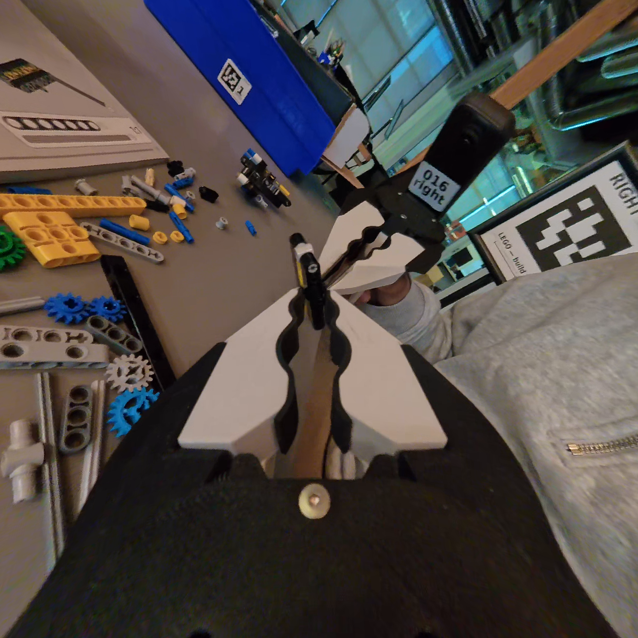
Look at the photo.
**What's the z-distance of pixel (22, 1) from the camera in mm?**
Roughly 184 mm

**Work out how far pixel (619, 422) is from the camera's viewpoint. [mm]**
Roughly 165 mm

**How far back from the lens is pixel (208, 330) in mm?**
Roughly 167 mm

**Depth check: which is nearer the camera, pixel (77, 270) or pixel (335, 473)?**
Pixel (77, 270)

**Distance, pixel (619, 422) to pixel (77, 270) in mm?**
Roughly 314 mm

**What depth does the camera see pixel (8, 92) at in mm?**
Roughly 139 mm

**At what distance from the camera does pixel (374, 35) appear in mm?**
Roughly 4644 mm

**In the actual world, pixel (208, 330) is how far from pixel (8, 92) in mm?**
Roughly 157 mm

